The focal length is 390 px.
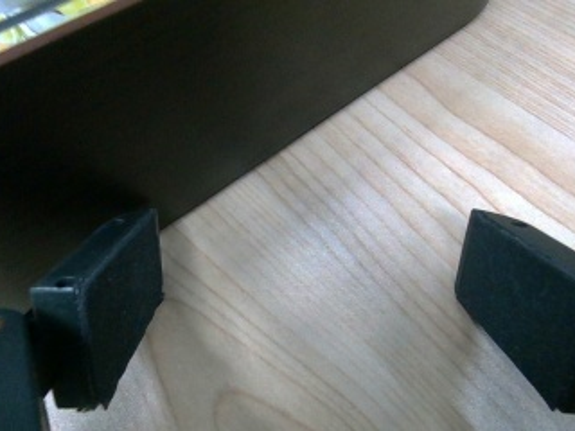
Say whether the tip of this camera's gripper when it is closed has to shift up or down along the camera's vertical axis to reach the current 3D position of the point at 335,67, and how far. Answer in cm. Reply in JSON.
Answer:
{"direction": "up", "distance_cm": 4.8}

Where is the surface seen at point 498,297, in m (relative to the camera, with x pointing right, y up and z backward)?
(0.041, -0.016, -0.078)

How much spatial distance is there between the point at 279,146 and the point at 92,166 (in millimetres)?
58

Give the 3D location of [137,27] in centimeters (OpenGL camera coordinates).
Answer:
(-2.4, 3.0, -6.2)

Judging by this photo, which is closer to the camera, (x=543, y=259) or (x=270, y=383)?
(x=543, y=259)

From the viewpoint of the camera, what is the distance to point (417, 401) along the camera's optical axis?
0.090 m

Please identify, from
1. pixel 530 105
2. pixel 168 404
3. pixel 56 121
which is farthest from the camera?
pixel 530 105

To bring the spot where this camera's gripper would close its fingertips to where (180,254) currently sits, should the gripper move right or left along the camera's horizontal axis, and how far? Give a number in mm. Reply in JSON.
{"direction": "left", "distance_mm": 33}

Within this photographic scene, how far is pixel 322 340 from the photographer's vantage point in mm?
96

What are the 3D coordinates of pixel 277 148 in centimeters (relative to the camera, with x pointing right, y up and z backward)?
(-0.3, 2.1, -11.9)

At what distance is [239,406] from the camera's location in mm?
89

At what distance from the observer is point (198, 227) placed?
110 millimetres

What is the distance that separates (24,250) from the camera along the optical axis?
0.078 m

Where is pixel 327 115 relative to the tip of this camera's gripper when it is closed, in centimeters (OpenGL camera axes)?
(0.9, 3.9, -1.4)

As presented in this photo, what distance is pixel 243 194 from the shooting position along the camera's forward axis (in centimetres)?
11.5

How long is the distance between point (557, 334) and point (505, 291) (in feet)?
0.041

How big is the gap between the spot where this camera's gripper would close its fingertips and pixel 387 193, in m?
0.029

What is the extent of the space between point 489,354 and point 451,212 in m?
0.039

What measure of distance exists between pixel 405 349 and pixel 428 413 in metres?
0.014

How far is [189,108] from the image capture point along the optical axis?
0.082 m

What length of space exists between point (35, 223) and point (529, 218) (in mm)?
125

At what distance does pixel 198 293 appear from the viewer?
0.331 feet

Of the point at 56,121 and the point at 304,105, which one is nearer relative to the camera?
the point at 56,121

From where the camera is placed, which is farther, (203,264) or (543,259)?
(203,264)

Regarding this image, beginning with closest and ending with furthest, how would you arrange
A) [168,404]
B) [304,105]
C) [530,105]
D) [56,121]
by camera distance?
1. [56,121]
2. [168,404]
3. [304,105]
4. [530,105]

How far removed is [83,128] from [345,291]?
71mm

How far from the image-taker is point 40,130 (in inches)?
2.44
